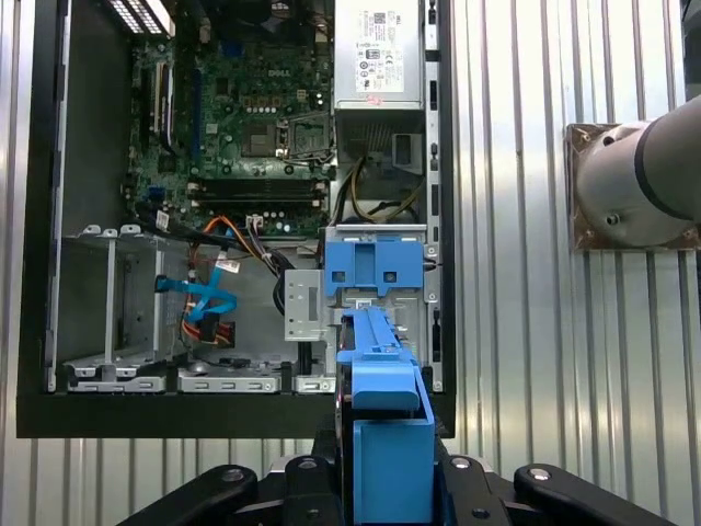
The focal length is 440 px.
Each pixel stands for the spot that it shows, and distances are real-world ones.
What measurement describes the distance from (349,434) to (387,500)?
1.9 centimetres

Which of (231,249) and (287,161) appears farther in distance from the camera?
(287,161)

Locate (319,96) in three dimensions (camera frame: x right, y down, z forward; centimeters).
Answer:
(-3.4, -20.4, 51.8)

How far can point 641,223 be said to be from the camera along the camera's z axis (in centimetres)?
48.0

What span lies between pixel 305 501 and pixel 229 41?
0.51 metres

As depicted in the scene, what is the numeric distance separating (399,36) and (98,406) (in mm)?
407

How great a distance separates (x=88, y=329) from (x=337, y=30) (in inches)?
14.55

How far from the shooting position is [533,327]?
533 mm

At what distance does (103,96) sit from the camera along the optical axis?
453mm

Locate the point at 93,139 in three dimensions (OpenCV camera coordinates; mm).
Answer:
(-253, -128, 429)

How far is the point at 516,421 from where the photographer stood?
0.53 m

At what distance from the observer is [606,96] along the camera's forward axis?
1.812ft

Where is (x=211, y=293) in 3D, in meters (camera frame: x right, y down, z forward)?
(-0.111, 0.021, 0.357)

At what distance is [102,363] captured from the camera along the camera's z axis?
38.2cm

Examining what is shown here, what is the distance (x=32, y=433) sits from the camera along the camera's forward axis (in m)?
0.35

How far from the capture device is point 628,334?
1.746ft

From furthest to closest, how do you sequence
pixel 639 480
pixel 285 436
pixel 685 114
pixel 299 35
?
pixel 639 480
pixel 299 35
pixel 685 114
pixel 285 436

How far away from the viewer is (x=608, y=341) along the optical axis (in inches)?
20.92

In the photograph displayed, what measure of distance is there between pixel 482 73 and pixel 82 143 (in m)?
0.47

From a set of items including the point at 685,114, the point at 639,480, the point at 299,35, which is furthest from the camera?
the point at 639,480

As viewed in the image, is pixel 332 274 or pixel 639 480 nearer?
pixel 332 274

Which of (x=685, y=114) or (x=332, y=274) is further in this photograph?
(x=685, y=114)

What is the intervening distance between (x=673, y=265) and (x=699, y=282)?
0.142ft
